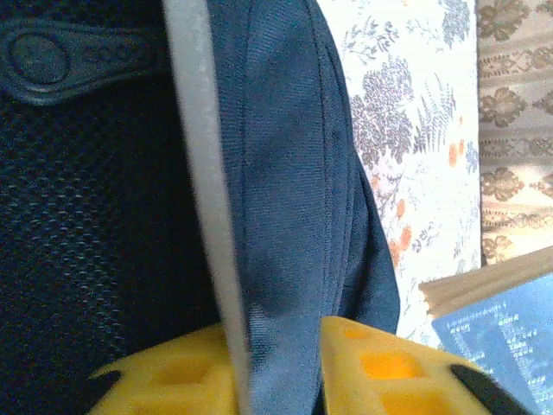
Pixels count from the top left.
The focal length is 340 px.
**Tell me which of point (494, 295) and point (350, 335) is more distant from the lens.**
point (494, 295)

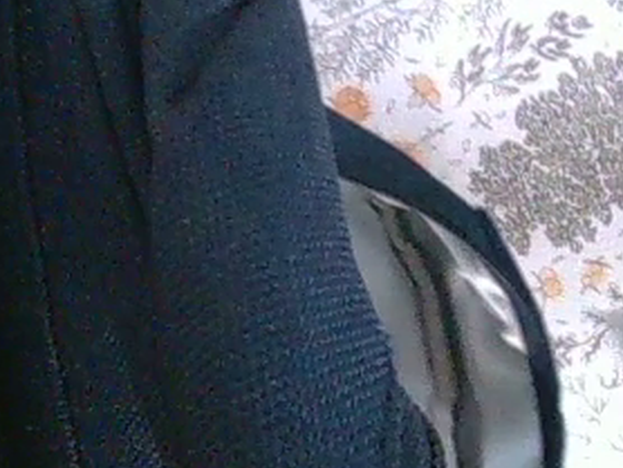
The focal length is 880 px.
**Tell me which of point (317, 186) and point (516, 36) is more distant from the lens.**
point (516, 36)

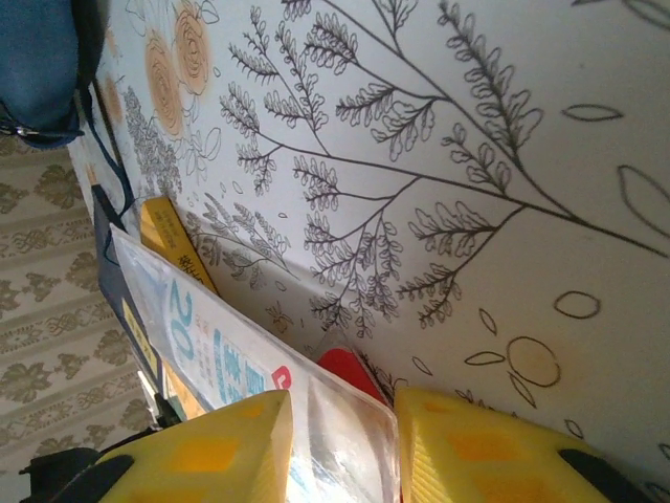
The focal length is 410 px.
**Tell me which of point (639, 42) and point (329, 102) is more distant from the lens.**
point (329, 102)

